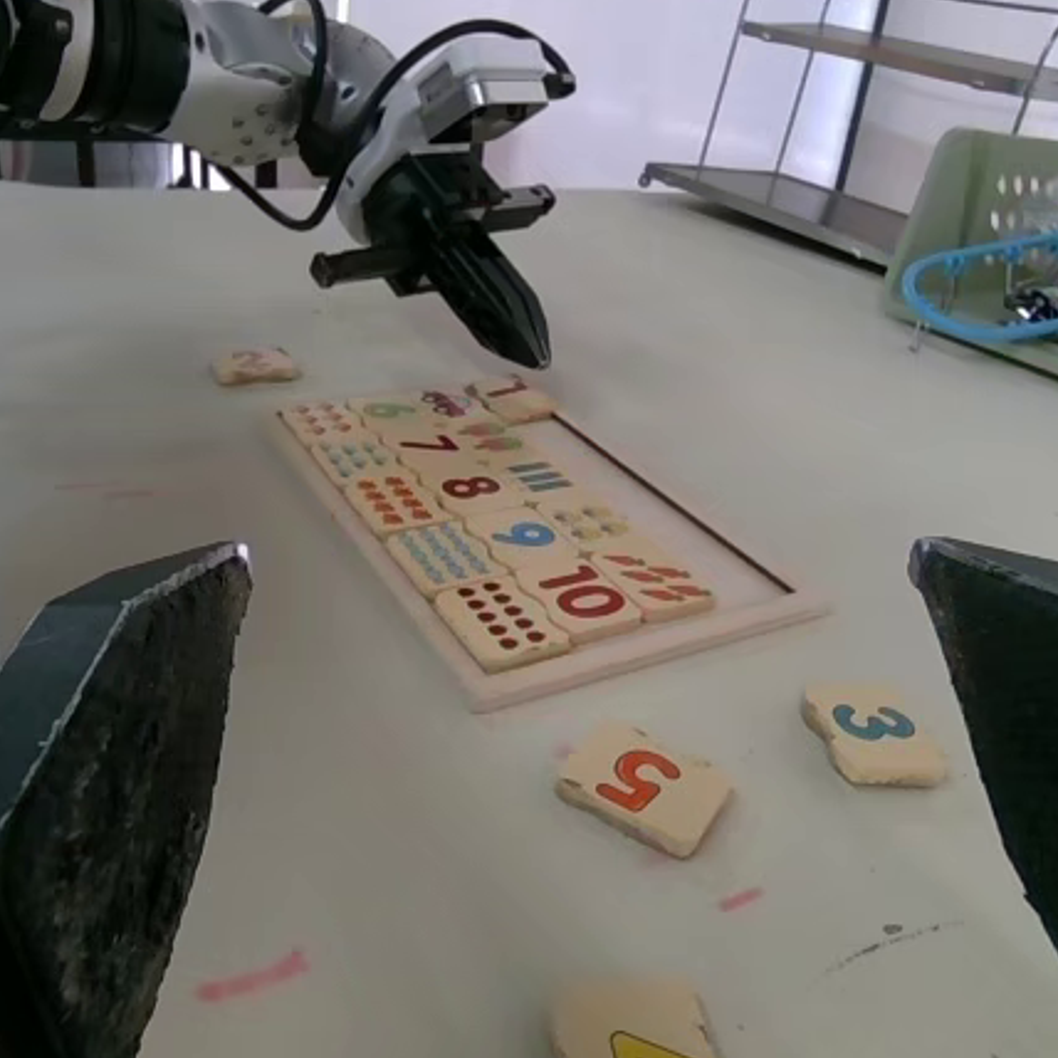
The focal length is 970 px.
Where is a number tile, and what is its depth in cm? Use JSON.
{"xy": [663, 794], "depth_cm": 22.0}
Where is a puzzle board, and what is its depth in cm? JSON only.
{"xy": [601, 616], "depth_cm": 28.2}
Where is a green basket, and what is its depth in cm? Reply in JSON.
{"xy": [970, 196], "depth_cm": 59.2}
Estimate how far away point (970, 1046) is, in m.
0.17
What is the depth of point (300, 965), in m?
0.18
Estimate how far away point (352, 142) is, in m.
0.43
